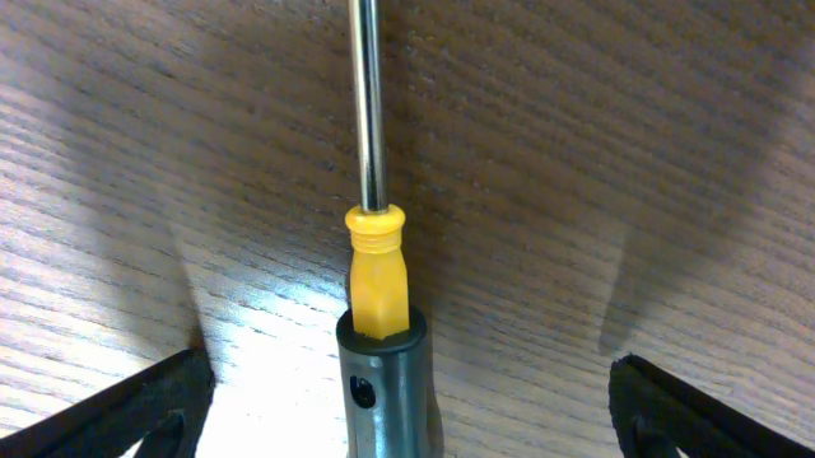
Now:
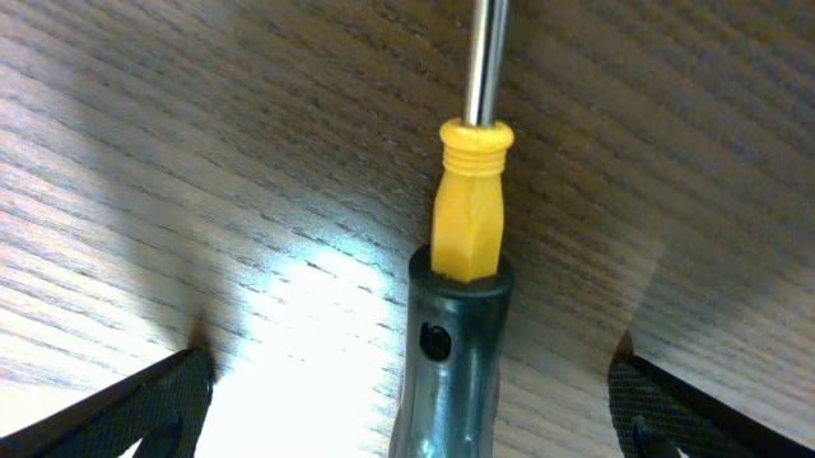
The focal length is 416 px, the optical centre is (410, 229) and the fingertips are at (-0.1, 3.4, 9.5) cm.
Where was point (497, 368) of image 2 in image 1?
[427, 401]
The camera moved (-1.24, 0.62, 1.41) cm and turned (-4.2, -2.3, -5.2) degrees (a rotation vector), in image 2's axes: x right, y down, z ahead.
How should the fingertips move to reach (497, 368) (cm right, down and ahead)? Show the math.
Match in image 1: (427, 401)
Lens distortion: small
Without the rotation = (427, 401) rotated by (4.2, 2.3, 5.2) degrees = (429, 368)
Parallax in x = 429 - 497 = -68 px
Pixels from centre = 429 - 410 = 19 px
Depth = (focal length · move right - pixels from centre · move ahead) / parallax = (416 · (-1.24) - 19 · 1.41) / (-68) = (-515.84 - 26.79) / (-68) = -542.63 / (-68) = 8.0 cm
Right of the camera = (x - centre x) · depth / focal length = (497 - 410) · 8.0 / 416 = 1.7 cm
Down from the camera = (y - centre y) · depth / focal length = (368 - 229) · 8.0 / 416 = 2.7 cm
Offset = (right, down, depth) - fingertips = (1.7, 2.7, 8.0) - (-0.1, 3.4, 9.5) = (1.8, -0.7, -1.5) cm
Between the fingers? maybe
